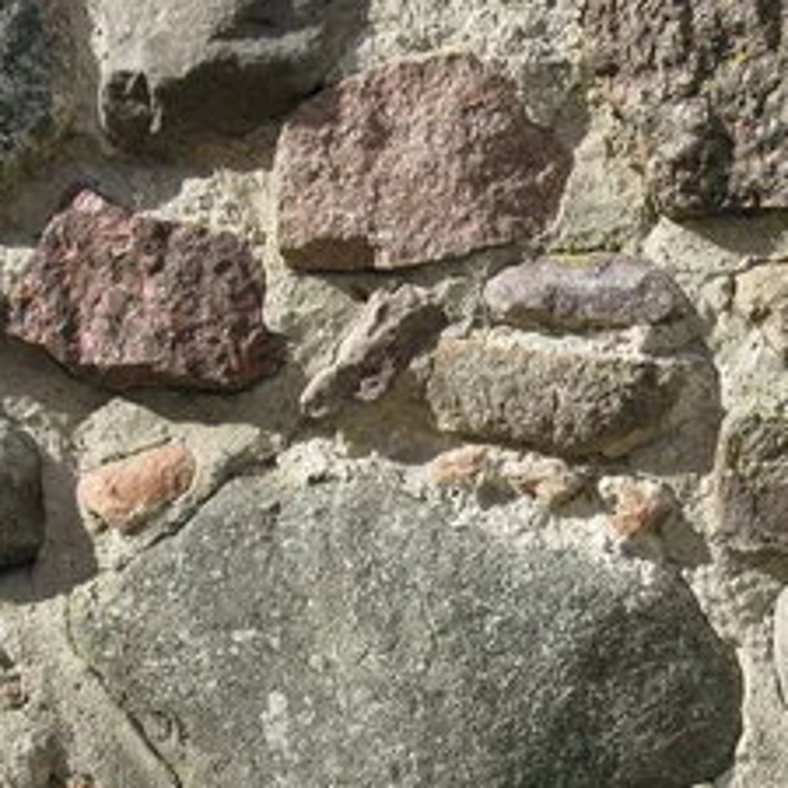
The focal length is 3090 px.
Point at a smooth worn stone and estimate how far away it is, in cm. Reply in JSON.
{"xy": [386, 726], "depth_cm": 206.9}
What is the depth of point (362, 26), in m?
2.12
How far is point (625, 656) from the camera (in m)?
2.05
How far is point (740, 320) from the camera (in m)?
2.06
